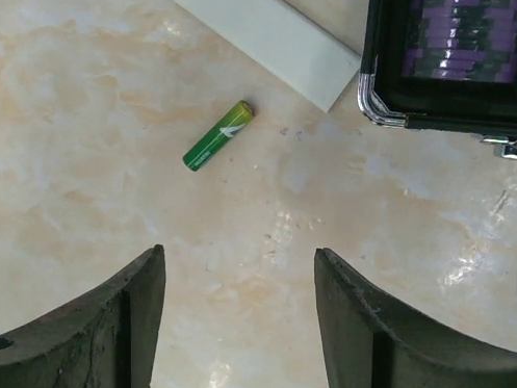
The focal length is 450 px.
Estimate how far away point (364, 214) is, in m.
0.217
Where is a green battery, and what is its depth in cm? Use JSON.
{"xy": [239, 115], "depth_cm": 21.4}
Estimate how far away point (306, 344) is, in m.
0.242
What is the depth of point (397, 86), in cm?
16.7
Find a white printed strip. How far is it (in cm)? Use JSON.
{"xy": [277, 35], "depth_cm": 20.9}
